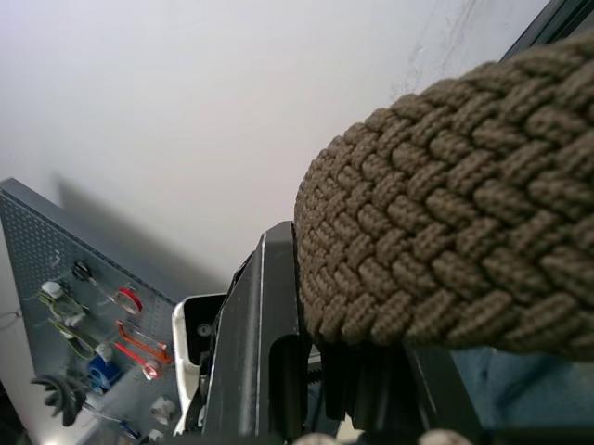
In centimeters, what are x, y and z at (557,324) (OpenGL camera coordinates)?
(3.4, -1.3, -4.5)

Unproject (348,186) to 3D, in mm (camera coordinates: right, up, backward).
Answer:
(10, 6, -63)

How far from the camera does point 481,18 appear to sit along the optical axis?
21.31 inches

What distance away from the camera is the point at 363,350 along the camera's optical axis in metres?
0.06

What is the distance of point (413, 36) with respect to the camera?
58.3 centimetres

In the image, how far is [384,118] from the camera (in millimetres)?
63

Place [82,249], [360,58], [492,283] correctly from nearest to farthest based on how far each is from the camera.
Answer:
[492,283], [360,58], [82,249]

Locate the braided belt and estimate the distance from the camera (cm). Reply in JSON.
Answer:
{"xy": [445, 251], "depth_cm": 5.3}

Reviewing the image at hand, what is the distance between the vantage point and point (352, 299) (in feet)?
0.19

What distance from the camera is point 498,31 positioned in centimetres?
54.4

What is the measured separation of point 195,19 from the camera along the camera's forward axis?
671 millimetres

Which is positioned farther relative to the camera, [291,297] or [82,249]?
[82,249]

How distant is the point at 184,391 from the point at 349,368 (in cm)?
15.2

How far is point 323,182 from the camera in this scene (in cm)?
6.8

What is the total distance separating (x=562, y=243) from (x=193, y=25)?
0.77 meters

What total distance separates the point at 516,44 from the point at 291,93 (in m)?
0.38

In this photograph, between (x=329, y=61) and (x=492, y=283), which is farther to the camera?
(x=329, y=61)

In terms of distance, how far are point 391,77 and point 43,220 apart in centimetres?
98.6
